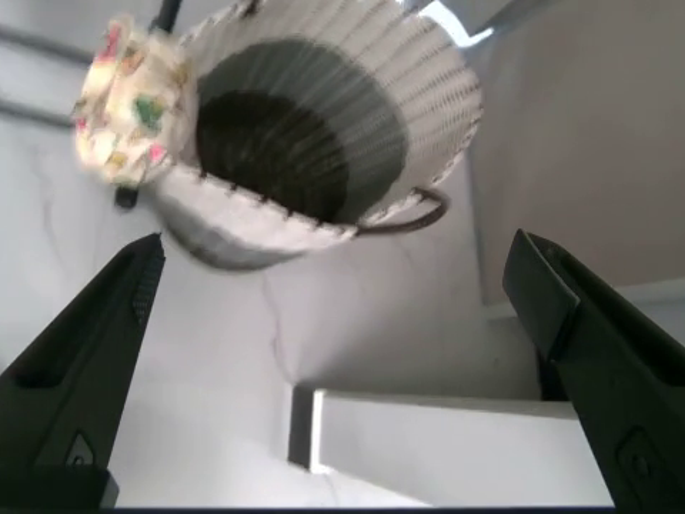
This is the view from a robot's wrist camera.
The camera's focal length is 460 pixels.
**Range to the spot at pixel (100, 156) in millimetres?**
465

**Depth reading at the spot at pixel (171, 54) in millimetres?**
436

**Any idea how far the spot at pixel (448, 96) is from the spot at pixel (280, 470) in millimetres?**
763

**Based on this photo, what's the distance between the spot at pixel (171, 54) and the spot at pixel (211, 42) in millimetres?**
126

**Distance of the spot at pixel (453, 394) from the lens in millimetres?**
1187

